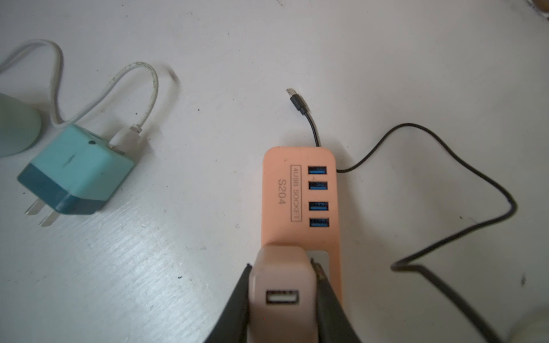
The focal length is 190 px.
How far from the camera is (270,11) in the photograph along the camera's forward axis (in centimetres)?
18.7

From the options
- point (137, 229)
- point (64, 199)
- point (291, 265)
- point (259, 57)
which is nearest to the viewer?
point (291, 265)

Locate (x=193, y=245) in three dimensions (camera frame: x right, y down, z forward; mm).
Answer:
(-63, 53, 143)

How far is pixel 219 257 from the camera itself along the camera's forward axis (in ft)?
0.465

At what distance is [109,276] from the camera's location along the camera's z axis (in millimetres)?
136

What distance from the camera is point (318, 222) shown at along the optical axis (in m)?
0.120

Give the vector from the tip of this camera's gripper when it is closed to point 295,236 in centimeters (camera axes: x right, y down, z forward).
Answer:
(1.0, -1.2, 2.2)

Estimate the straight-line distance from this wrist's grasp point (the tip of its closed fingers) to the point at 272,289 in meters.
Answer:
0.023

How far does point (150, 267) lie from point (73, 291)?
52 millimetres

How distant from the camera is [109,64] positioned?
0.166 m

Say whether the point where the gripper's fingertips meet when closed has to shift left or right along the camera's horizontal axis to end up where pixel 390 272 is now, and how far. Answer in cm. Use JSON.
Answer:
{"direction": "right", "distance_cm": 8.5}

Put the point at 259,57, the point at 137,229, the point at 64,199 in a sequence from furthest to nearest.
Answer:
the point at 259,57
the point at 137,229
the point at 64,199

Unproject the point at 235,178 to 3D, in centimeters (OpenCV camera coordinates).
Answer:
(-3.5, 0.8, 15.3)

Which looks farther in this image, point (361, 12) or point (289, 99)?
point (361, 12)

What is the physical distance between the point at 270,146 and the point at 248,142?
19 millimetres

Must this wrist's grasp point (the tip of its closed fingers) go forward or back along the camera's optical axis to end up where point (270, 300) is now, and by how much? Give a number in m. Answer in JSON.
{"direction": "back", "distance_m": 0.022}

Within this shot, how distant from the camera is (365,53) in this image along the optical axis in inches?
7.27

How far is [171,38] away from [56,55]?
0.095 meters

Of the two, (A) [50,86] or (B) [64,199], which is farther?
(A) [50,86]

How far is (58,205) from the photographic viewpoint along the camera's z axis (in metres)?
0.119

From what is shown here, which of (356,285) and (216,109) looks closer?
(356,285)

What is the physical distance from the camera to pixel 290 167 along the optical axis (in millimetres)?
126

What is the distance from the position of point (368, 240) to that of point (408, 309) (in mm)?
53

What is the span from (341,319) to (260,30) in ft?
0.687

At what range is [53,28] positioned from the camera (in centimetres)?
17.0

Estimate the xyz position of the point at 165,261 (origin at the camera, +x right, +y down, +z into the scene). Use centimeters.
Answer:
(-8.2, 6.3, 14.0)

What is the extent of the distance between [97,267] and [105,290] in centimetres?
1.6
